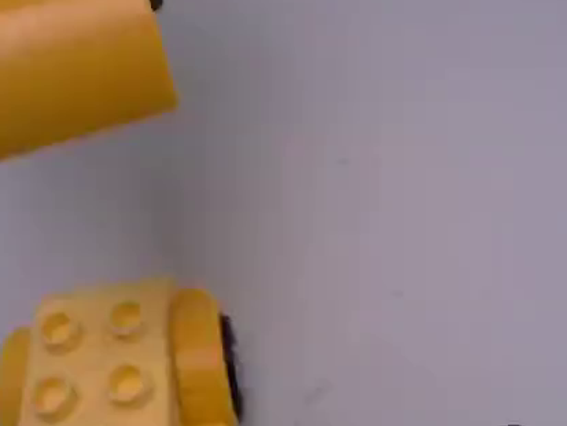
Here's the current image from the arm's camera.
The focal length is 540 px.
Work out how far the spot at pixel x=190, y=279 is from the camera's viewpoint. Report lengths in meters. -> 0.177
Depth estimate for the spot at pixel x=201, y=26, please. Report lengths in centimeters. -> 30.2
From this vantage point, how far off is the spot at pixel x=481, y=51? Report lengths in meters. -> 0.263
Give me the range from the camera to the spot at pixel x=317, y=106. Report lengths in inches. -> 9.5
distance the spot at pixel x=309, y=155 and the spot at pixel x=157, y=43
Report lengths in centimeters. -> 14.4
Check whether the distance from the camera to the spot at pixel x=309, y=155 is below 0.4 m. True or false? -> True.
